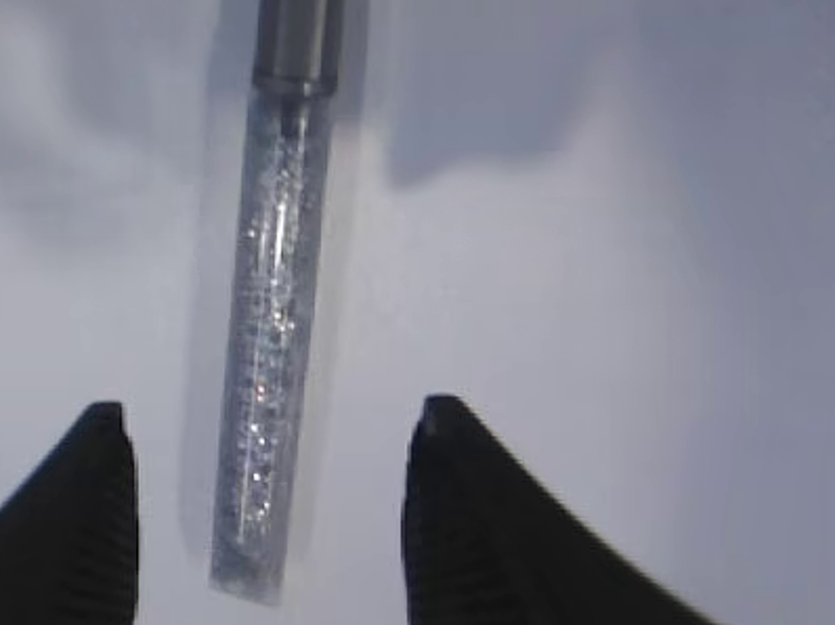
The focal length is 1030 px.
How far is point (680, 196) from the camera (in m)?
0.173
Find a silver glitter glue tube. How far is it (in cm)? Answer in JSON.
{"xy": [296, 72], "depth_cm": 16.4}
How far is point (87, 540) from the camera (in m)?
0.090
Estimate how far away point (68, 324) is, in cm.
19.5
